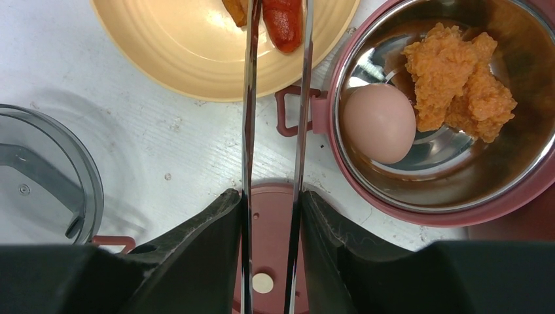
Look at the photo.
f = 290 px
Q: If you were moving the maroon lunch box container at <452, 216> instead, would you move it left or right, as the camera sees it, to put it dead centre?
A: left
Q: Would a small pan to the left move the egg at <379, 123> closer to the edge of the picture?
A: yes
